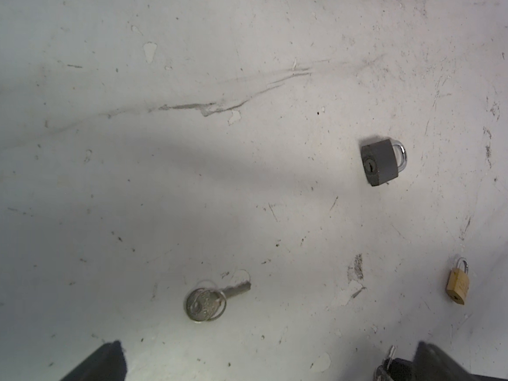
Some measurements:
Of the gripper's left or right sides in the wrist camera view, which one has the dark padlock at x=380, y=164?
Right
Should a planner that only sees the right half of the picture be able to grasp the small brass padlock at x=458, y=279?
Yes
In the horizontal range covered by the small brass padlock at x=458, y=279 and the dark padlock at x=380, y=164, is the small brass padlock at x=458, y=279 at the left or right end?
Right
